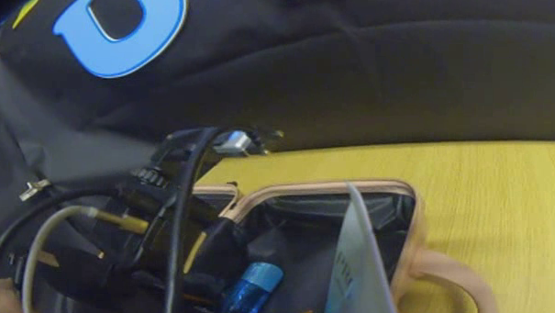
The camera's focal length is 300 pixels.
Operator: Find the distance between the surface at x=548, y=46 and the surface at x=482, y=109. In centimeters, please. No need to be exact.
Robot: Approximately 13 centimeters.
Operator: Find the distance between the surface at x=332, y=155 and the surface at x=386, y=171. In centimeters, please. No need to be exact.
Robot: Approximately 11 centimeters.
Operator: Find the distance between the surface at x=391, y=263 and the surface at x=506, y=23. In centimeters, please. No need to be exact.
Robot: Approximately 31 centimeters.
